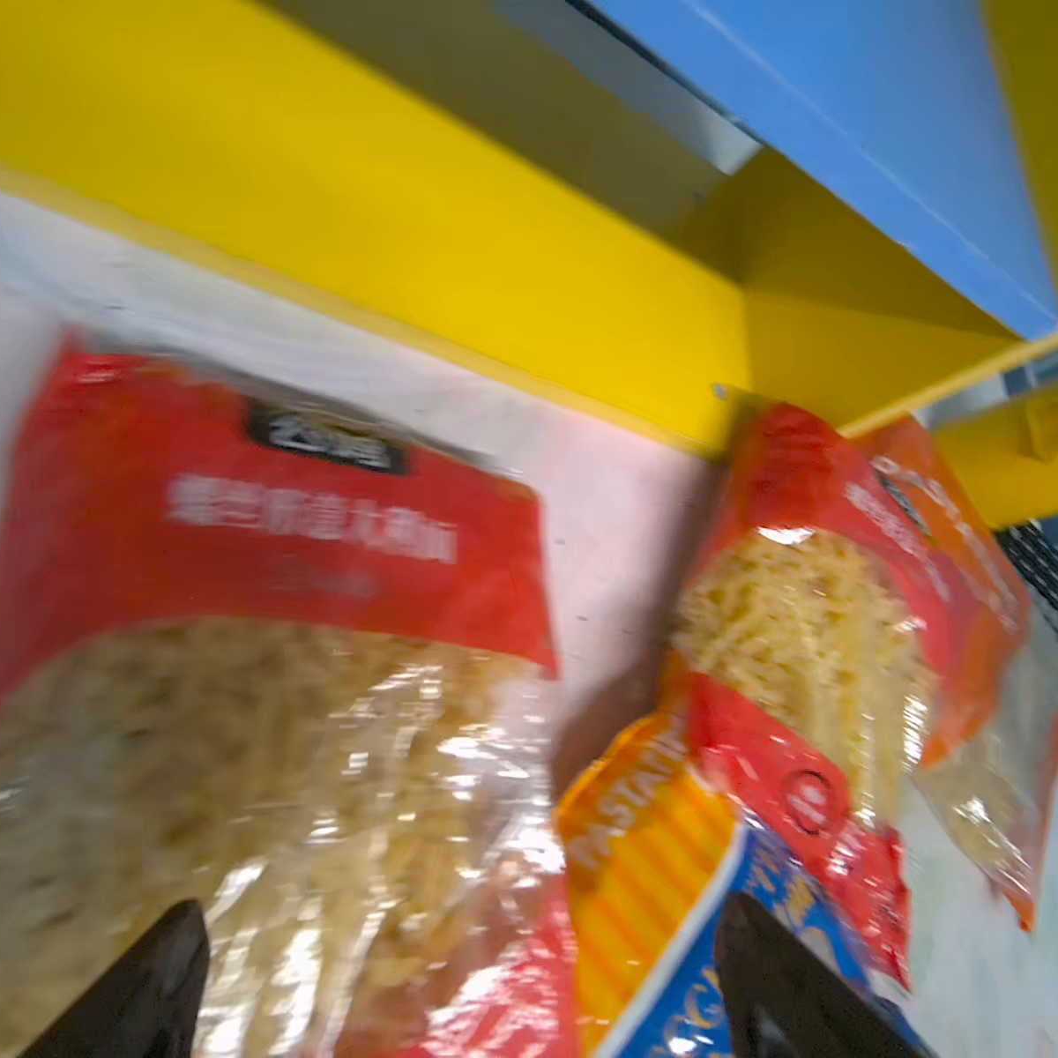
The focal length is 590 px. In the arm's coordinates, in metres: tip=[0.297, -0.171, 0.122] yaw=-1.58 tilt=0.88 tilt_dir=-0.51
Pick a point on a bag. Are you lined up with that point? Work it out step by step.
Bag: pixel (265, 666)
Spot straight below the gripper: (332, 869)
Gap right in the image ≈ -0.018 m
Gap up in the image ≈ 0.044 m
Image right, in the arm's axes = (cos(yaw), sin(yaw)) = (cos(-1.58), sin(-1.58)) = (-0.009, -1.000)
Image up, in the arm's axes = (-sin(yaw), cos(yaw)) = (1.000, -0.009)
Move = gap right · image right + gap up · image up = -0.018 · (-0.009, -1.000) + 0.044 · (1.000, -0.009) = (0.044, 0.018) m
Goal = tip + move = (0.297, -0.171) + (0.044, 0.018) = (0.341, -0.153) m
Distance to move = √(0.044² + 0.018²) = 0.048 m
Lined up (within 0.02 m)? 0.048 ≥ 0.02, so no
